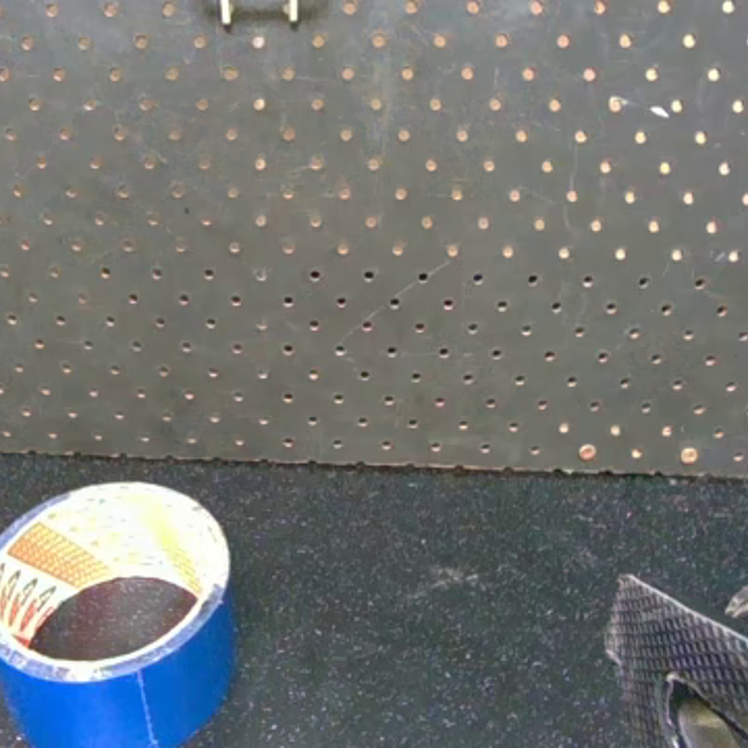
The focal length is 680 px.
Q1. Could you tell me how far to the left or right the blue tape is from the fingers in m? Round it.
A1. Just about 0.05m left.

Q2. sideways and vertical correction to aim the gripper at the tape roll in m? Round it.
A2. Go 0.08m left and 0.15m down.

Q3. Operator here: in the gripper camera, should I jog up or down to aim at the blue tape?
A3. Move down in the image.

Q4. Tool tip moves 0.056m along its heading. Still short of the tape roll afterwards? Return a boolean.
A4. true

